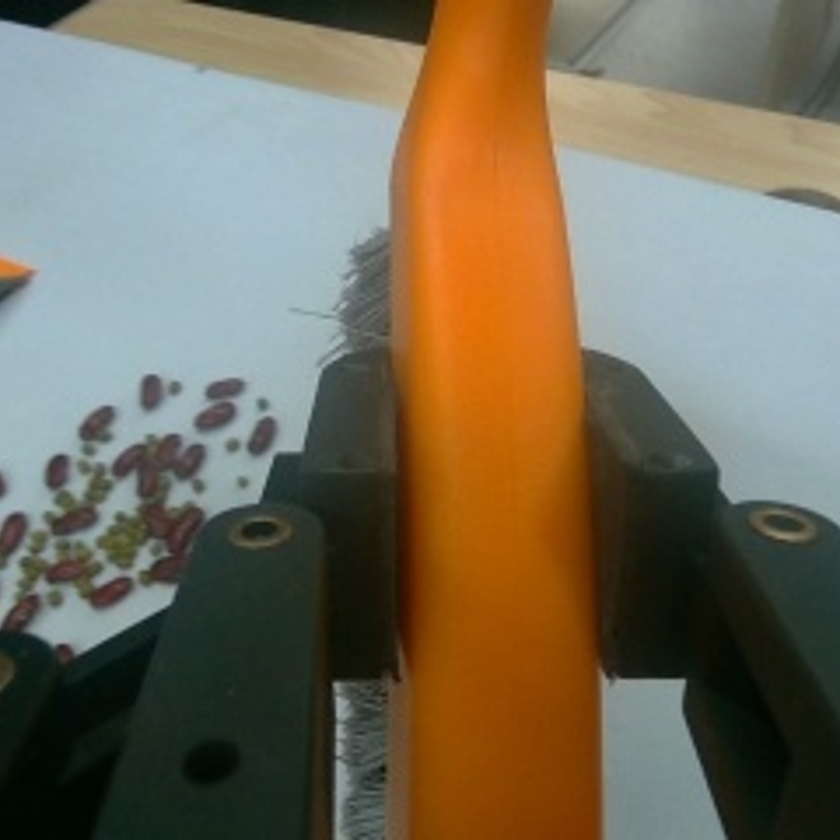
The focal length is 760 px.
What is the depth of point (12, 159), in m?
0.421
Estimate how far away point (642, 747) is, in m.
0.202
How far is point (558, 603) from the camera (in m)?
0.078
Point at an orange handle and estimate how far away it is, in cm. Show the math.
Pixel: (495, 726)
Edges: (400, 420), (582, 420)
Span in pixels = 582 - 400 = 182 px
True span: about 1.9 cm
Distance = focal length * true span / span in pixels = 760 * 1.9 / 182 = 7.9 cm
